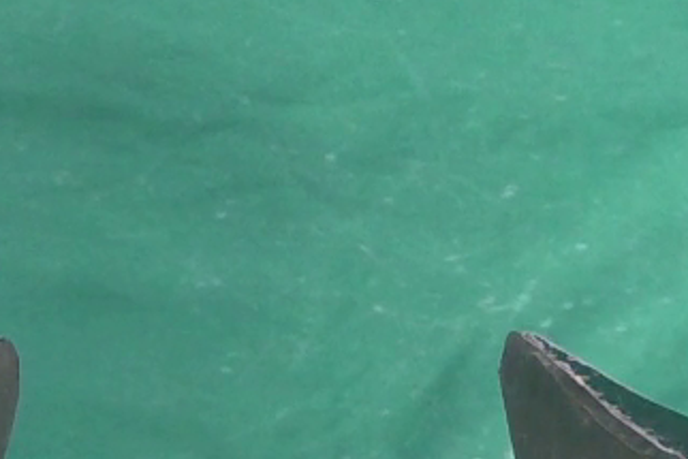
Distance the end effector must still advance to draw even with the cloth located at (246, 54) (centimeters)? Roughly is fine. About 11 cm
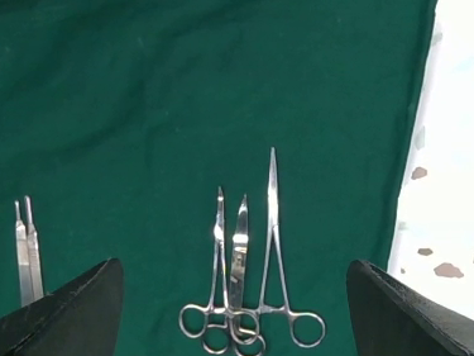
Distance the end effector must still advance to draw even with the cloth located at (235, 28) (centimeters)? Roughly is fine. About 22 cm
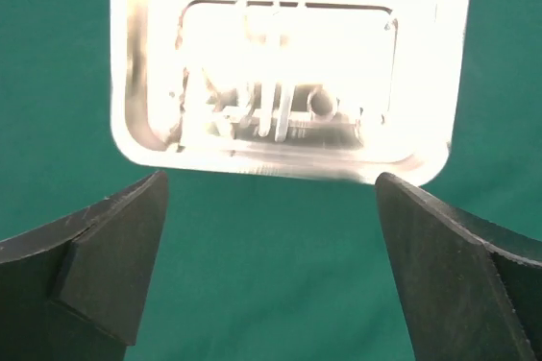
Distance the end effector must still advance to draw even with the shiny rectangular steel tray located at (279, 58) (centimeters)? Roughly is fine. About 16 cm
